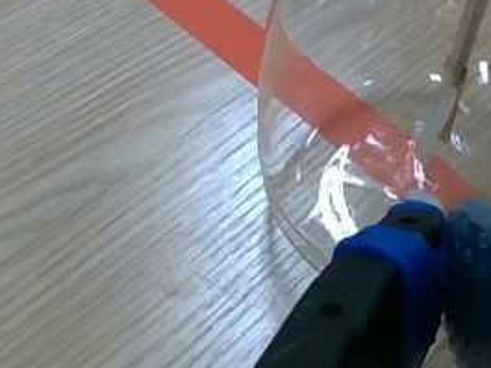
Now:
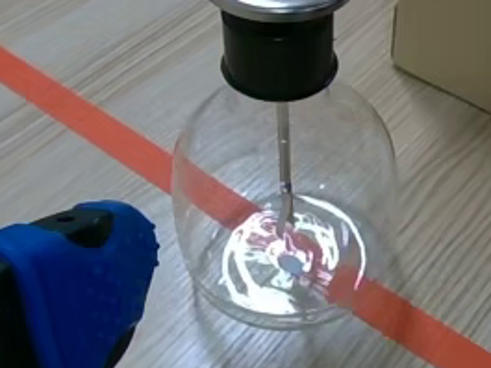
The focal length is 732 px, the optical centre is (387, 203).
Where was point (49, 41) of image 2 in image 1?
out of view
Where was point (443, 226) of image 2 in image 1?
out of view
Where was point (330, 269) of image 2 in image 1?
out of view
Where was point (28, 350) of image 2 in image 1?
on the gripper
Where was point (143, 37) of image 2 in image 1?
out of view
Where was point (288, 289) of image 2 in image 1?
hidden
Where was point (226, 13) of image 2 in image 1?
out of view
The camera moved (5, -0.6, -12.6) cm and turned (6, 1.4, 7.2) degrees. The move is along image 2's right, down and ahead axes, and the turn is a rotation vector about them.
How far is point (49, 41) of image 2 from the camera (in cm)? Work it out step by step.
Match in image 1: out of view, so can't triangulate
Depth ≈ 43.2 cm
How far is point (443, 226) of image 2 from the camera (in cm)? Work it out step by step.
Match in image 1: out of view, so can't triangulate
Depth ≈ 36.0 cm
